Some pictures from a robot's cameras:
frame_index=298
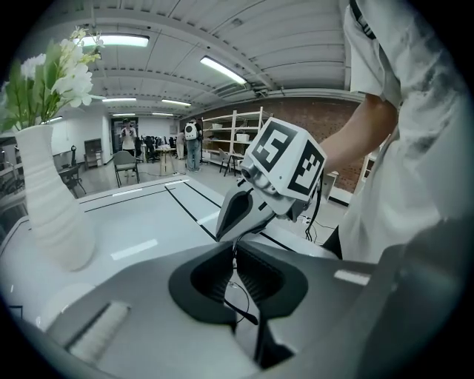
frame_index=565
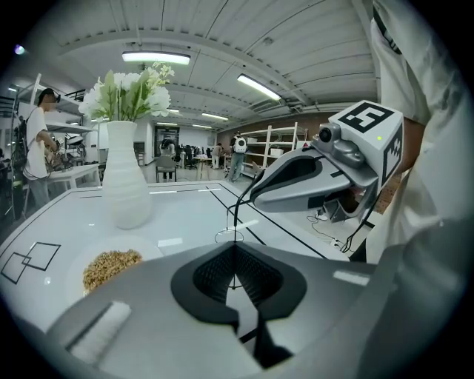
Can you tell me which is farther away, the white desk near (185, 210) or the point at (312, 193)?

The white desk near (185, 210), it's more distant.

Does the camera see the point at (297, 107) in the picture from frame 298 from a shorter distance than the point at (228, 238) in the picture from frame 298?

no

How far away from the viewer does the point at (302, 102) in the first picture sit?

Roughly 7.8 ft.

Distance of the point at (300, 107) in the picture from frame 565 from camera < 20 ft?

yes

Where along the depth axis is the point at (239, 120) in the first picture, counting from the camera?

Roughly 12.3 ft from the viewpoint.

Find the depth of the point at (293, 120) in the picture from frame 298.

Looks like 8.8 ft.

